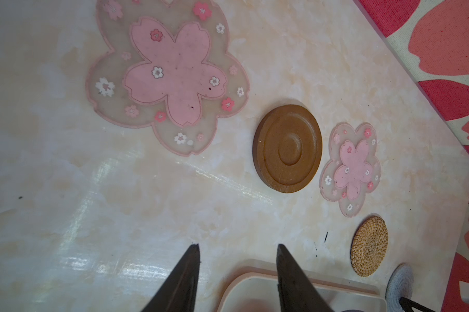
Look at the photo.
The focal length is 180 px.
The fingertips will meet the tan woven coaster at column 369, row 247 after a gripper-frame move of 0.25 m right, 0.21 m down and 0.15 m forward.
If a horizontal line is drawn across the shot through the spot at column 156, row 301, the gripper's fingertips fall above it.
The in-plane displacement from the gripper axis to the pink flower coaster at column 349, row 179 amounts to 0.19 m right and 0.08 m down.
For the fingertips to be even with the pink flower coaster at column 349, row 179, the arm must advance 0.18 m.
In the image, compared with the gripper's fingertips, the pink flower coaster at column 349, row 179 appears higher.
